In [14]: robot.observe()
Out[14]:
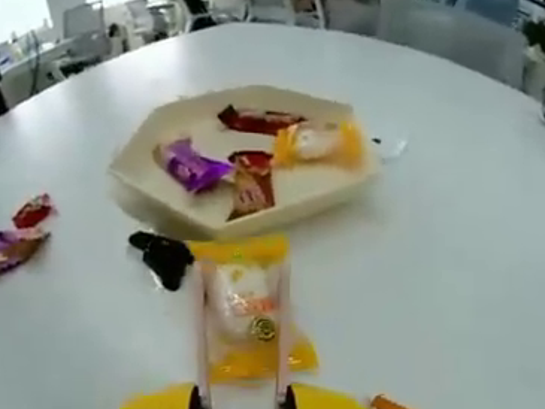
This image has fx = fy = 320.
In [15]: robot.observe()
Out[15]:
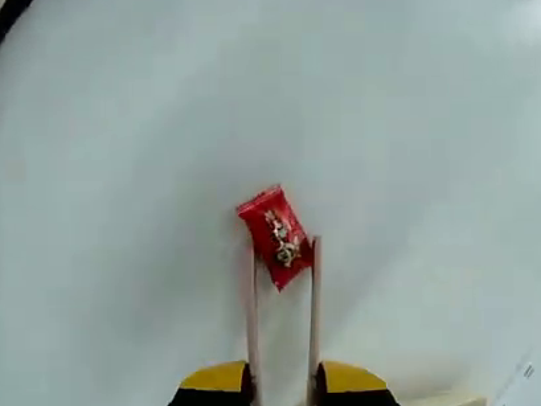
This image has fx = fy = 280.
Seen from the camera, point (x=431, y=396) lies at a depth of 13.5 centimetres.
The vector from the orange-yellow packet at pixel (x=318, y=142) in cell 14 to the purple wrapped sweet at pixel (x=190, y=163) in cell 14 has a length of 10.2 centimetres.
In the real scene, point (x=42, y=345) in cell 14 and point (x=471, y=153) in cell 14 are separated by 41.8 centimetres, point to point.
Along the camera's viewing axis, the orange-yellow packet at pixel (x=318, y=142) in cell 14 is 25.0 centimetres out.
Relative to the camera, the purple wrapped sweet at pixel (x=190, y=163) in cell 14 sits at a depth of 23.1 centimetres.
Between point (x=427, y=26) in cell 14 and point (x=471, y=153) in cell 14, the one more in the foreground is point (x=471, y=153) in cell 14.
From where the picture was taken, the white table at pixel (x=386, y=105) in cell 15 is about 14.0 centimetres away.
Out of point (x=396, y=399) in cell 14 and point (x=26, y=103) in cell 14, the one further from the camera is point (x=26, y=103) in cell 14.
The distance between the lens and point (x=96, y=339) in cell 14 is 14.5 centimetres.
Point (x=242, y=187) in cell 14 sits 21.4 centimetres from the camera.
